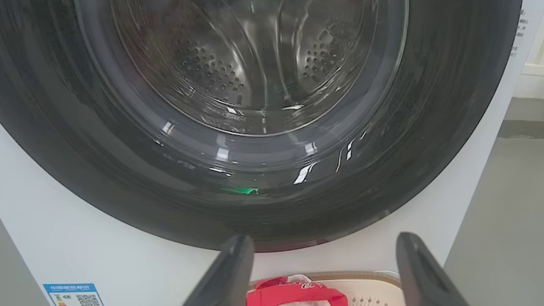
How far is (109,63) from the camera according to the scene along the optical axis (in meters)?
0.397

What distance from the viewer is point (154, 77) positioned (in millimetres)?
427

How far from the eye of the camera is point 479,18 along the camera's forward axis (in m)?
0.328

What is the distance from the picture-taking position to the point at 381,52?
399 mm

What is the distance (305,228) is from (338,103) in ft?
0.526

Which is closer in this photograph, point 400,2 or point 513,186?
point 400,2

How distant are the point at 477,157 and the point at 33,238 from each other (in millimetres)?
551

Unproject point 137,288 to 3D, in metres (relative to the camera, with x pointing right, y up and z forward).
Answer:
(-0.188, -0.191, 0.508)

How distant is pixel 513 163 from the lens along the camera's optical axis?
46.02 inches

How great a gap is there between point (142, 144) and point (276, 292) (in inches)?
9.45

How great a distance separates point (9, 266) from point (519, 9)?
82.1 cm

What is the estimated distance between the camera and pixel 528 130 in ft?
4.268

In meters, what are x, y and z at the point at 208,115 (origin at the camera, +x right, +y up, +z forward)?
(-0.073, 0.043, 0.451)

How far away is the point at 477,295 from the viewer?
64.9 cm

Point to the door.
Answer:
[456,76]

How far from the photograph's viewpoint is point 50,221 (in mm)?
451

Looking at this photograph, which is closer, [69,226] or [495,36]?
[495,36]
